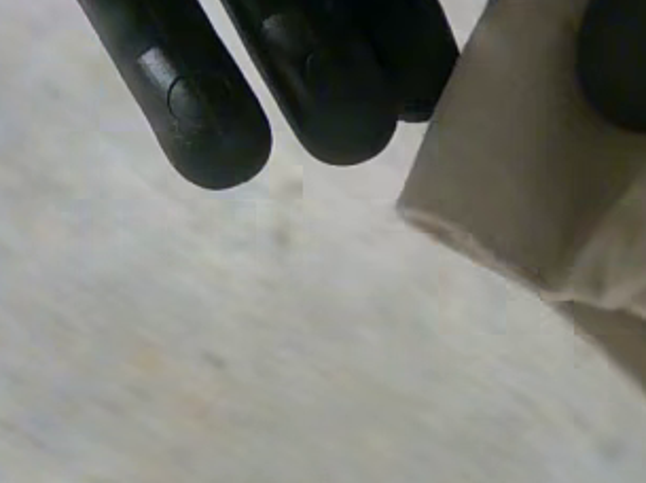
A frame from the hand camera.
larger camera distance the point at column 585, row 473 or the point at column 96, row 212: point at column 96, row 212
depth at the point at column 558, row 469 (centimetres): 50.7
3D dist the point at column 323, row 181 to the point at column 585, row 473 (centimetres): 28.4
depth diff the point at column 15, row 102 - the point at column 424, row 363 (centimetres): 24.1
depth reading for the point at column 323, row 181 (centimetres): 64.2
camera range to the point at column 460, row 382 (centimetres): 55.0
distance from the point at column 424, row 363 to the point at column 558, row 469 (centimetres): 11.1
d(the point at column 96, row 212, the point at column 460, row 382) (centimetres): 34.7
